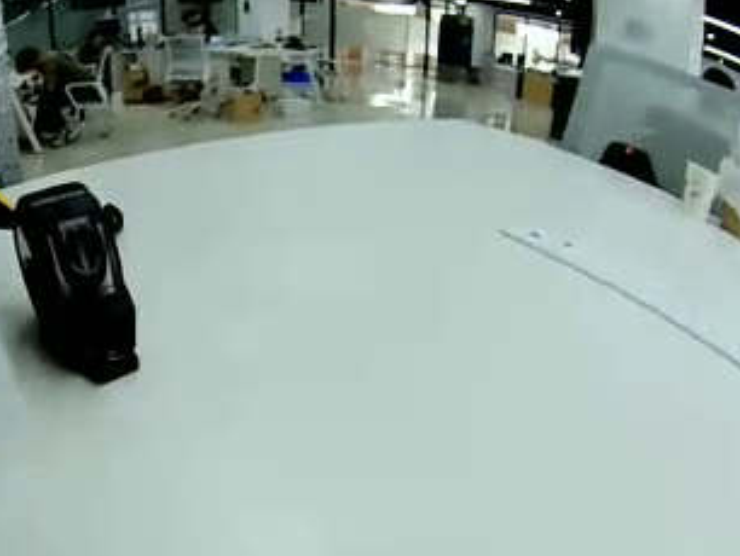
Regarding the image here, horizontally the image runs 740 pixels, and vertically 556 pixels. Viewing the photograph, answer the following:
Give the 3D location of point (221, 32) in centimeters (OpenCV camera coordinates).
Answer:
(-150.5, -284.9, 521.3)

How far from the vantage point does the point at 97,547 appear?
0.145m

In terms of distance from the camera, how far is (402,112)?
4.746 m

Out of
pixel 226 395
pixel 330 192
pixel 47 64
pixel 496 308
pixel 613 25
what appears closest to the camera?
pixel 226 395

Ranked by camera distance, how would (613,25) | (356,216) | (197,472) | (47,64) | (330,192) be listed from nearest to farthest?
(197,472), (356,216), (330,192), (47,64), (613,25)

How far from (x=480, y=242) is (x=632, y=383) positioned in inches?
7.54

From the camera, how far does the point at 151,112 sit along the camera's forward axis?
4.402 meters

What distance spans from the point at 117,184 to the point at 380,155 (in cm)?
34.4

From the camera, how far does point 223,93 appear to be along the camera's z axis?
173.60 inches

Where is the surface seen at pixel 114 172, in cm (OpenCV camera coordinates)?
(-29.0, -13.1, 53.8)

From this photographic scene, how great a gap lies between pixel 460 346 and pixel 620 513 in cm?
13.3

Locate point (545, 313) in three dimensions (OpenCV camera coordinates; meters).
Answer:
(0.126, 0.021, 0.349)

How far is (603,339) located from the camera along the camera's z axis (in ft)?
1.087

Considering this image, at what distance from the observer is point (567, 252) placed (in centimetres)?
46.1

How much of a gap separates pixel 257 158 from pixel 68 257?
1.397 ft

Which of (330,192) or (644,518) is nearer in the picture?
(644,518)

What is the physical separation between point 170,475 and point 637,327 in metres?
0.339

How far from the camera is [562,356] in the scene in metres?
0.304

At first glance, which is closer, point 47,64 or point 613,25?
point 47,64

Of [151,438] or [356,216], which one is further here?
[356,216]

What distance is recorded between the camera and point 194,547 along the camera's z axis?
0.156 meters

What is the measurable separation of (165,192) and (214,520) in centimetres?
38.9

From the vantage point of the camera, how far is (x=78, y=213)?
0.220 m
